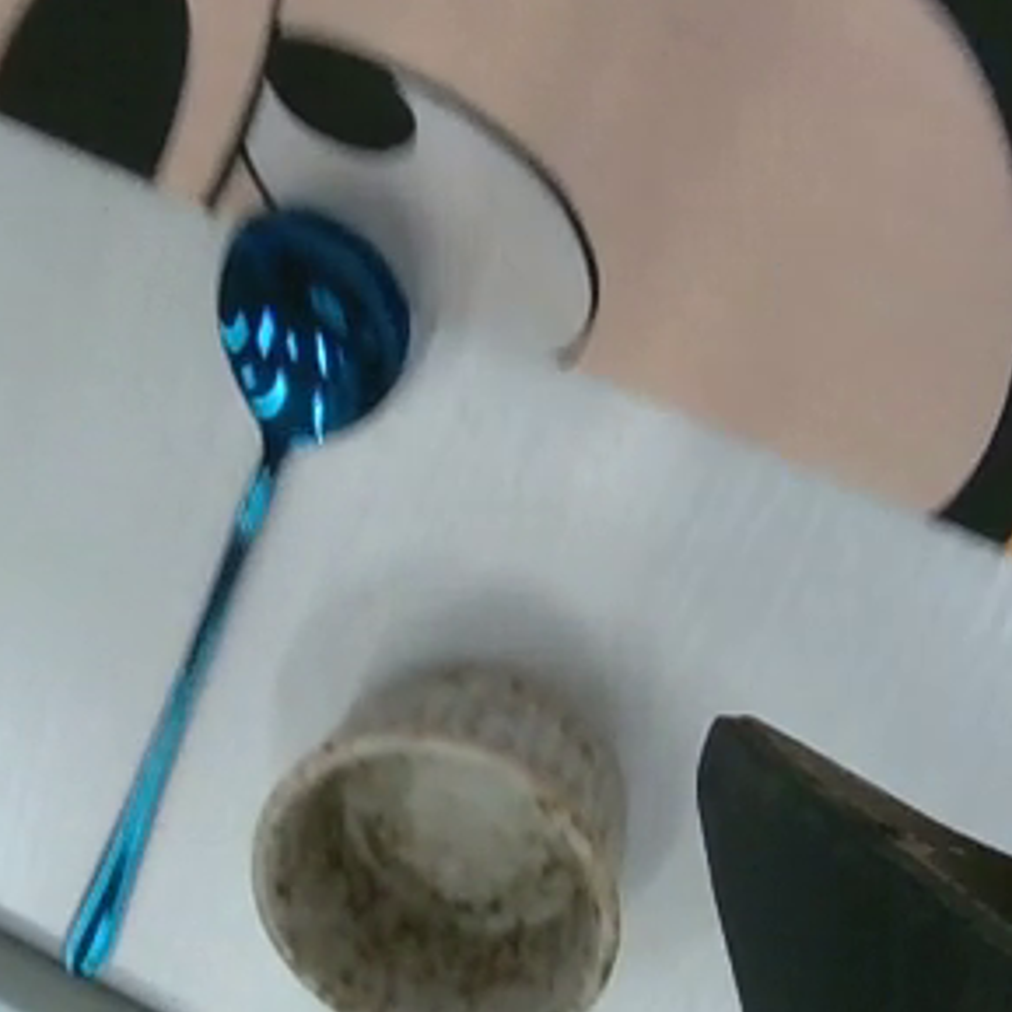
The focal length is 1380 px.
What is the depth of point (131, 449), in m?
0.292
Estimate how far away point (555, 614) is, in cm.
27.3
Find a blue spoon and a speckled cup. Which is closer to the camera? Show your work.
Blue spoon: pixel (313, 313), depth ≈ 25.0 cm
Speckled cup: pixel (439, 856), depth ≈ 29.7 cm
Compare the depths: 25.0 < 29.7
Closer: blue spoon
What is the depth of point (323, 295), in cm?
24.7
